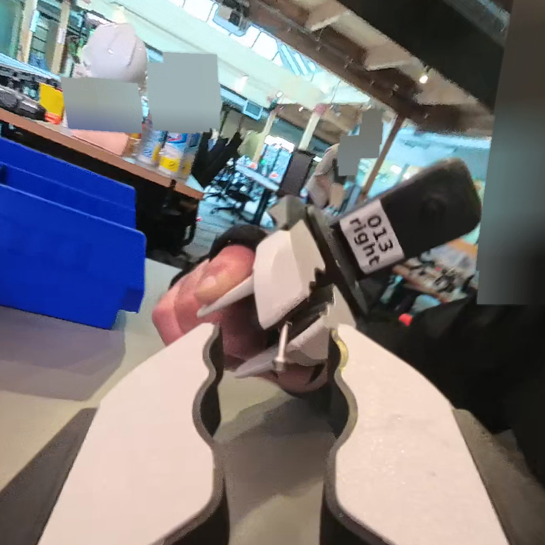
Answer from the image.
If you stretched a string from the spot at 505,346 straight to the screw at 283,343, how long would it be, in millimeters?
approx. 316 mm
If you stretched a string from the spot at 427,2 straight to the spot at 400,23, how long would it be, in millimeters?
approx. 275 mm
If you stretched a string from the spot at 416,537 straight to the spot at 84,329, how long would it be, in millimeters?
approx. 381 mm
If you stretched a string from the spot at 6,230 straight to the spot at 478,475, how long would it be, in millimeters?
approx. 372 mm
Where along the depth axis is the screw at 283,343, counting from the camera, in millimeters?
approx. 151 mm
what's the gap in depth from the spot at 478,475 to the spot at 427,2
Report lengths in millimeters.
approx. 4093 mm
